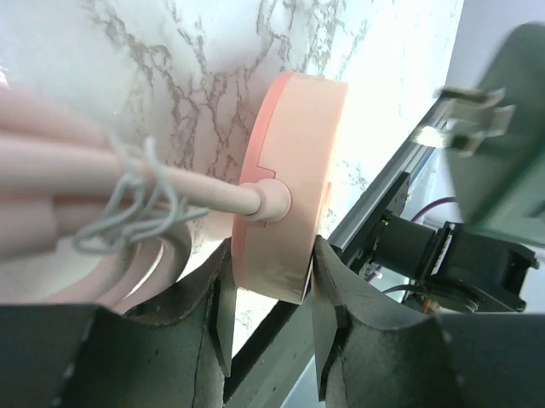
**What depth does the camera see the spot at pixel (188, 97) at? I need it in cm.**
Its depth is about 12.8 centimeters.

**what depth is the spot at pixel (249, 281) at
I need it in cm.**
13.4 centimeters.

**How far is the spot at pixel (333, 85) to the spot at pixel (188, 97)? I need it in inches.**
Around 2.2 inches, point to point.

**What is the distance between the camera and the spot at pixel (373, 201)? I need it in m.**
Depth: 0.387 meters.

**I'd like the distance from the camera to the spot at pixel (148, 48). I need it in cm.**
Its depth is about 10.9 centimeters.

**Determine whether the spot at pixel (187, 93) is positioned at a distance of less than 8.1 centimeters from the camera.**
Nope.

